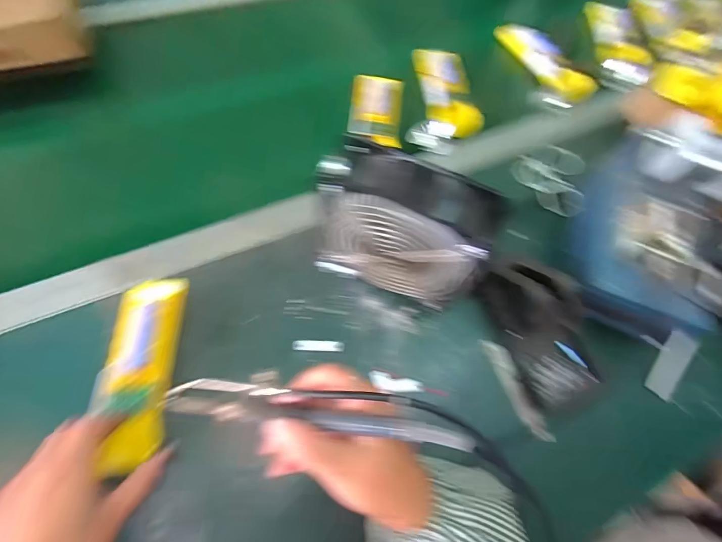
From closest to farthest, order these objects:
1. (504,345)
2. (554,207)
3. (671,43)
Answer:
(504,345)
(554,207)
(671,43)

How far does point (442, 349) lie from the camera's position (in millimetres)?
393

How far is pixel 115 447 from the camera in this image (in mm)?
304

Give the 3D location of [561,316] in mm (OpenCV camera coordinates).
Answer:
(183, 41, 343)

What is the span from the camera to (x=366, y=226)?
31.7 cm

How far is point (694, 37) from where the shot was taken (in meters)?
0.642

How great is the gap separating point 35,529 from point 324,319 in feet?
0.833

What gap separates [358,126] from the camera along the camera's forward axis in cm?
48.5

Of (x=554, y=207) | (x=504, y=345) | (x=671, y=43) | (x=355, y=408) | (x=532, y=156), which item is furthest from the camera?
(x=671, y=43)

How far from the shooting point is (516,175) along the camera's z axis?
0.502 m

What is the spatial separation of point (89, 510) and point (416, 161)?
0.341 metres

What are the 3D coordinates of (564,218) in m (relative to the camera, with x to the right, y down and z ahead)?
(0.252, -0.065, 0.463)

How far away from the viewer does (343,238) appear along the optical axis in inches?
13.99

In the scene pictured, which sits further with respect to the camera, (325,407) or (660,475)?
(660,475)

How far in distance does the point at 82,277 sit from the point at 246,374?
0.199 metres

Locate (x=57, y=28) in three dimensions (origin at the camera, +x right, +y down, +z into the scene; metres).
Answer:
(-0.432, -0.345, 0.534)

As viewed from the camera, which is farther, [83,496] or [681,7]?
[681,7]

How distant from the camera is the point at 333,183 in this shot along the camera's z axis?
29.6 cm

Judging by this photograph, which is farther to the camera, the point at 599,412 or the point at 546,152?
the point at 546,152

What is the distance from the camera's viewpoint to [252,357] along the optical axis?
15.43 inches

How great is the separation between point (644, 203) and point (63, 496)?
551mm

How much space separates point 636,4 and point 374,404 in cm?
89.6

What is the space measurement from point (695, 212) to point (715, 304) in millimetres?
92
